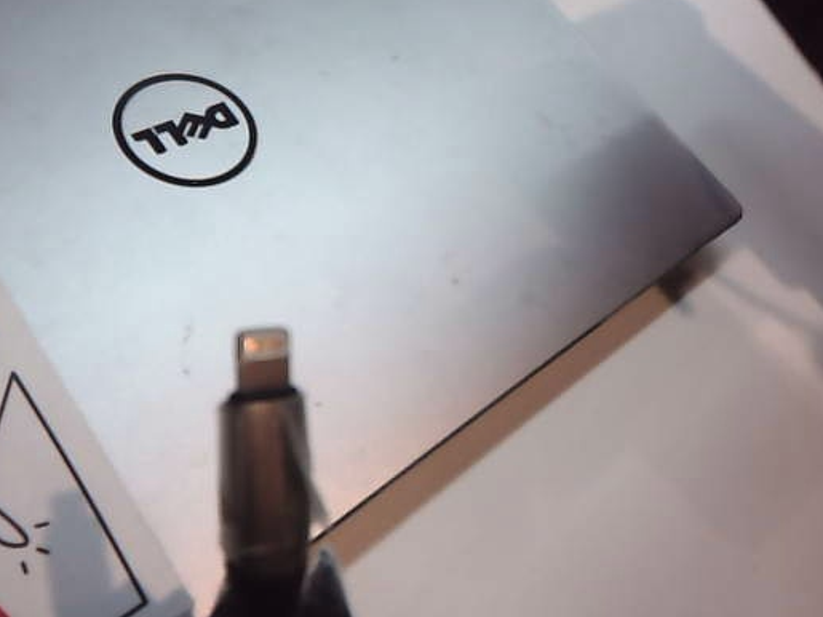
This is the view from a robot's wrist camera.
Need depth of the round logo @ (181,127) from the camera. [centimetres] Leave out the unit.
21.0

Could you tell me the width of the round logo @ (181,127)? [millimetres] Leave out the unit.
40

